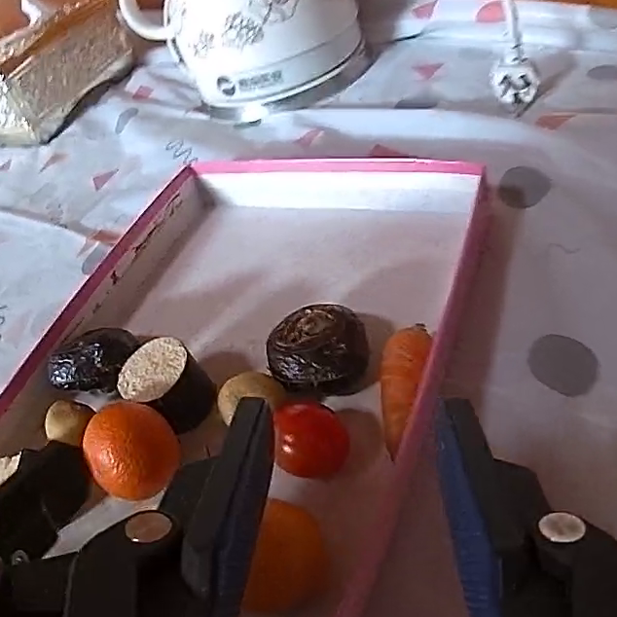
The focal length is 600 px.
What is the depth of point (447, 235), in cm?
30.2
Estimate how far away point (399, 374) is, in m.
0.224
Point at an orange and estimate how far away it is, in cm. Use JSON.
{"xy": [287, 572], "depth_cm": 16.4}
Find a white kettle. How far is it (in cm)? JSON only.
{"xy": [260, 23], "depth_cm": 41.3}
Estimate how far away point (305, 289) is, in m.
0.296
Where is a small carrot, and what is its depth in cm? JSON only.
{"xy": [406, 348], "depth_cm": 23.0}
